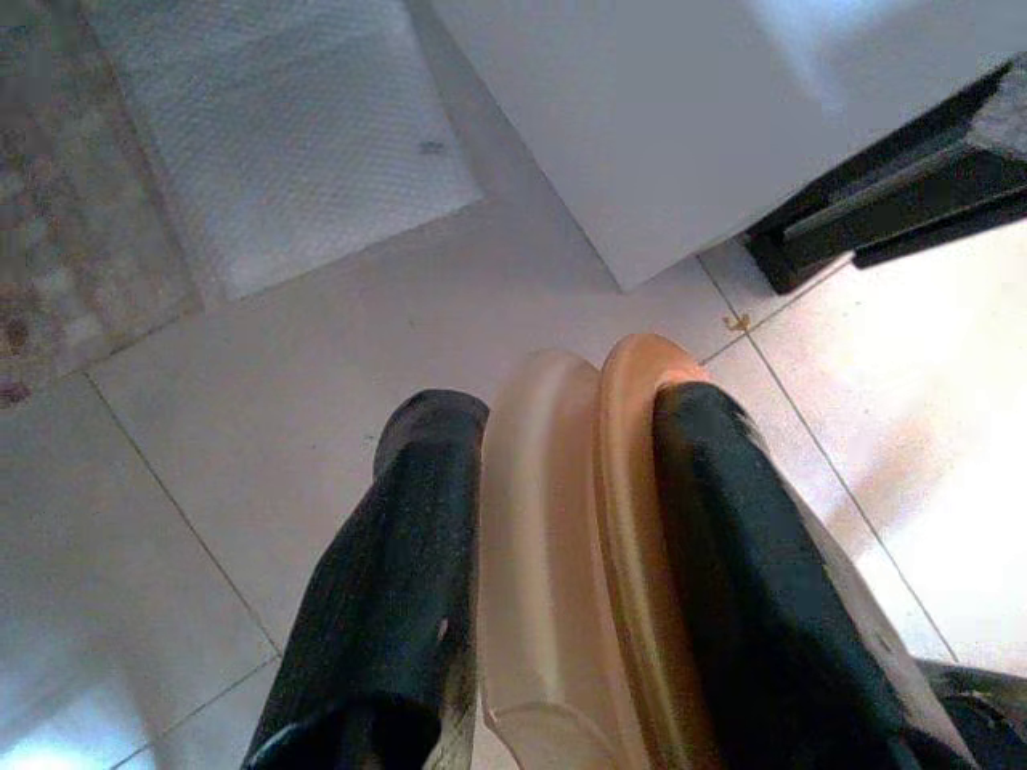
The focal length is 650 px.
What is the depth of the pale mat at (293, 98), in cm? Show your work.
Actual size ≈ 29.3 cm
Opposite edges: (148, 157), (419, 48)
Size in pixels = √((419 - 148)² + (157 - 48)²) = 292 px
Depth = focal length · actual size / size in pixels = 650 · 29.3 / 292 = 65.2 cm
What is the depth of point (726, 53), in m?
0.328
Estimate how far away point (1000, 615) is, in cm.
73.9
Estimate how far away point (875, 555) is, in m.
0.727
